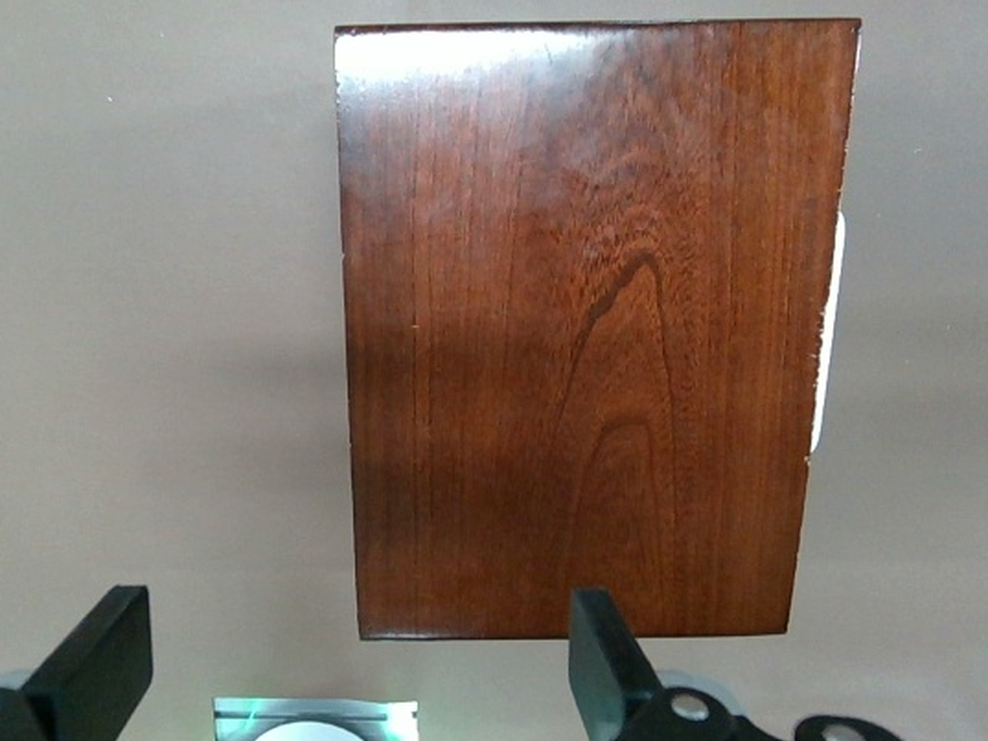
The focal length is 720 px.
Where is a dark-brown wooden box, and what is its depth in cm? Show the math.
Pixel: (589, 210)
Endpoints: (346, 334), (820, 325)
Size in pixels = sqrt((820 - 346)**2 + (334 - 325)**2) = 474 px
Real size ~ 25.2 cm
Distance = focal length * real size / size in pixels = 720 * 25.2 / 474 = 38.3 cm
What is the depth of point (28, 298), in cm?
59.7
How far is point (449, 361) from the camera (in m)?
0.385
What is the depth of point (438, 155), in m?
0.359
